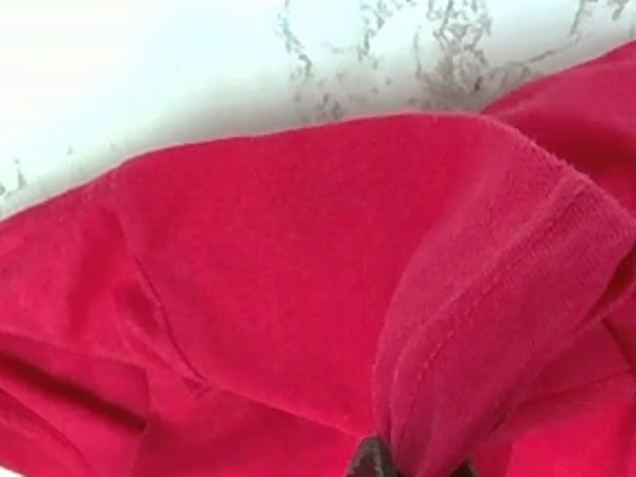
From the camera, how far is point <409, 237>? Roughly 22.3cm
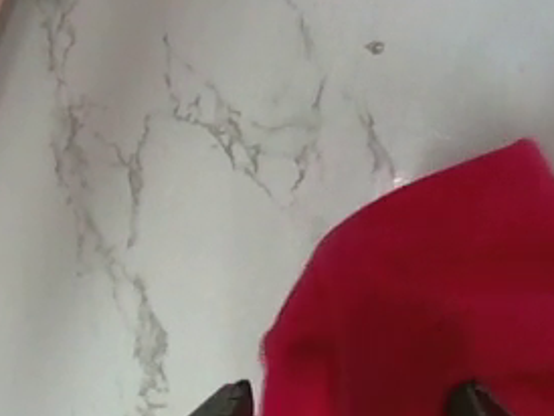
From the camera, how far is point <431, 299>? Roughly 17.4cm
